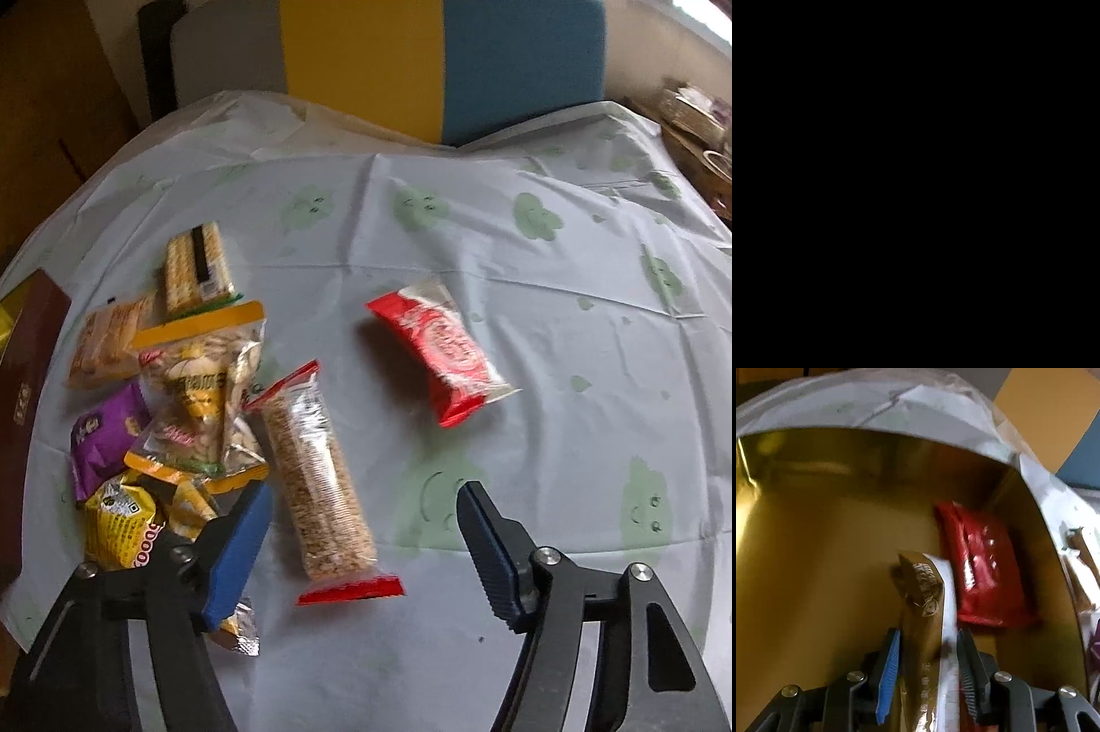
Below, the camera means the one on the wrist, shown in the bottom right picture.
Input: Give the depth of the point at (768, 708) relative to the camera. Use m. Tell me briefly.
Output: The point at (768, 708) has a depth from the camera of 0.048 metres.
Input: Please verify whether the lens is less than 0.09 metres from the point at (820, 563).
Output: no
